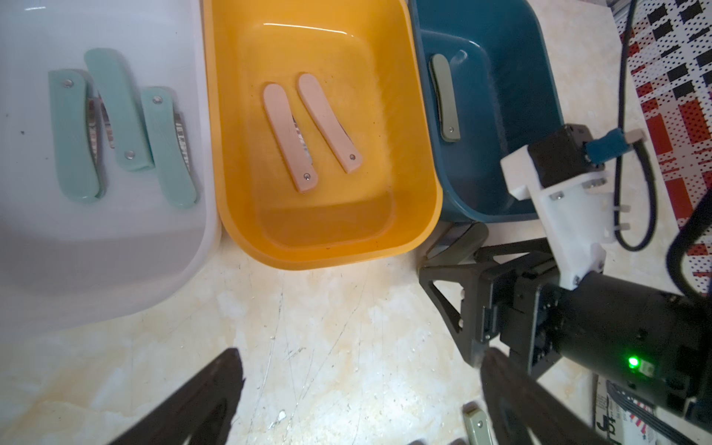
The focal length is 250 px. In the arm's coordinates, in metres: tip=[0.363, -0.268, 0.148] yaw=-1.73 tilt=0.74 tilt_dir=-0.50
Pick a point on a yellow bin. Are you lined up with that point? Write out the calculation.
Yellow bin: at (369, 214)
Going straight down, the gripper lands at: (313, 315)
Offset right in the picture ≈ 0.052 m
Offset up in the picture ≈ 0.087 m
Picture right, in the arm's axes = (cos(yaw), sin(yaw)) = (cos(-1.73), sin(-1.73)) = (-0.159, -0.987)
Picture up, in the arm's axes = (-sin(yaw), cos(yaw)) = (0.987, -0.159)
Move = offset right × picture right + offset up × picture up = 0.052 × (-0.159, -0.987) + 0.087 × (0.987, -0.159) = (0.078, -0.065) m
New position = tip + move = (0.363, -0.268) + (0.078, -0.065) = (0.441, -0.333) m
Distance to move = √(0.078² + (-0.065)²) = 0.102 m
Lined up (within 0.02 m)? 0.102 ≥ 0.02, so no
